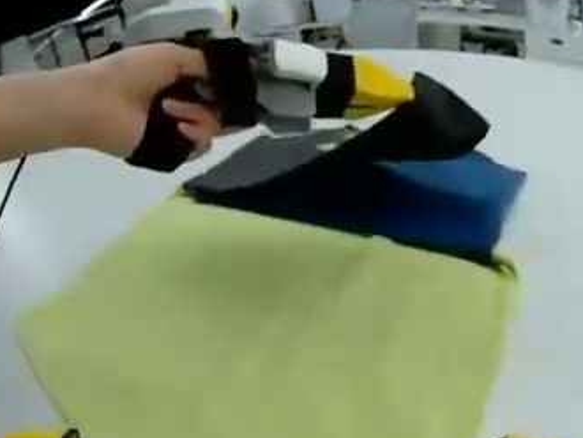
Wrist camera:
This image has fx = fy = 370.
what is distance between point <198, 306> and point <172, 165>
Measure in centimeters. Number only.
10.4
what is distance between point <140, 203> and point <484, 422>
Measure in centimeters. Number only.
41.1
what is distance between point <552, 149> and point <460, 182>
Measure in centimeters. Number only.
17.3
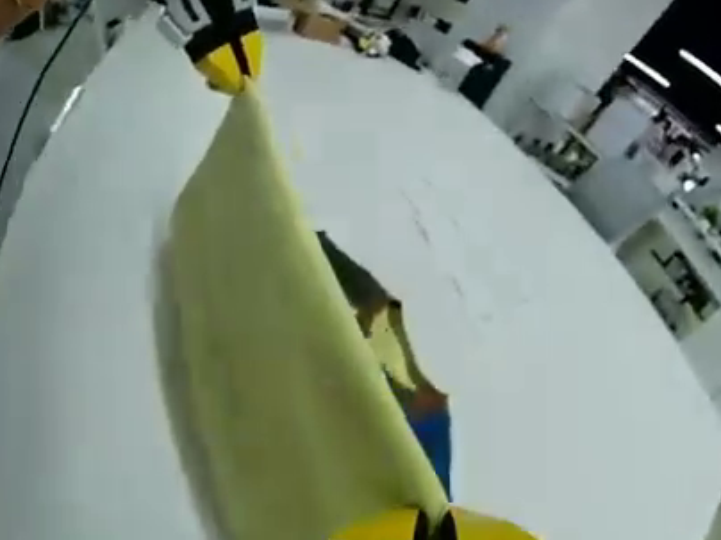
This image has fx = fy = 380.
what is distance between point <166, 294> and point <566, 54>
Measure in centimeters. Number only.
315.6
what is distance between point <429, 378> and point <575, 73>
Measure in centimeters. Number only.
322.1
what is distance between point <484, 464> and point <607, 152>
Measure in centimeters. Number only.
236.7
